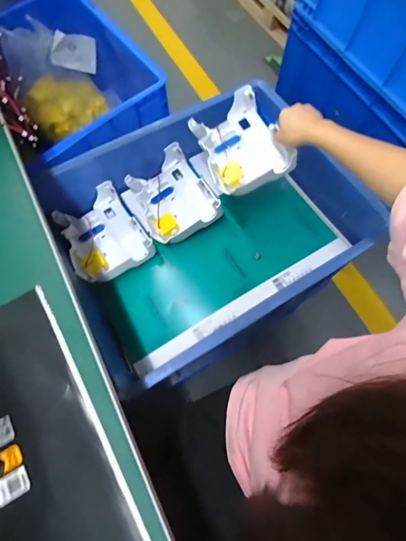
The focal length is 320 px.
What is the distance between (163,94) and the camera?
2.112 feet

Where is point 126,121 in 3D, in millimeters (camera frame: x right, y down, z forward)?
(-154, -299, 633)

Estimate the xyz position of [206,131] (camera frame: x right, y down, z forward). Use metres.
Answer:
(0.007, -0.267, 0.606)

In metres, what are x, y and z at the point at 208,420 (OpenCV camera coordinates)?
(0.009, 0.236, 0.496)

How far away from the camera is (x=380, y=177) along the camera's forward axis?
396 mm

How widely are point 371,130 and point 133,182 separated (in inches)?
22.16

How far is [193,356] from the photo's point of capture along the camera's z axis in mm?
452

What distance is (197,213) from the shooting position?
63.3 cm

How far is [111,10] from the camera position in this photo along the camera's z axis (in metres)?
1.768

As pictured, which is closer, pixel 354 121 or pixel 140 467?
pixel 140 467

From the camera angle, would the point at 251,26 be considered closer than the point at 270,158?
No

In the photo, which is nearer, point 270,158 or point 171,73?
point 270,158

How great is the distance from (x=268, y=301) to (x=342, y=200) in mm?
278

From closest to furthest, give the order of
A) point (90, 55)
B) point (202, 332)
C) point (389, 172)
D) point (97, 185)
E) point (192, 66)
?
point (389, 172) → point (202, 332) → point (97, 185) → point (90, 55) → point (192, 66)

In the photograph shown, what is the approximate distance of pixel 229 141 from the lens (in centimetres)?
60.3

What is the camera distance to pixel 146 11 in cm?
162.9

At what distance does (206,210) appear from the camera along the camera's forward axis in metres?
0.634

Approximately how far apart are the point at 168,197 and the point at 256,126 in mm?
221

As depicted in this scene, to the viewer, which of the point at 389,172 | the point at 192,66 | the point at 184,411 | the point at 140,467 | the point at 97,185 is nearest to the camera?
the point at 140,467

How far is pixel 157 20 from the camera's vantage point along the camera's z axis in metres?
1.591

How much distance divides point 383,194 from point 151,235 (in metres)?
0.393

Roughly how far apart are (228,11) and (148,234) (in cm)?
148.2

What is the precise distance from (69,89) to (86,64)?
0.244 ft
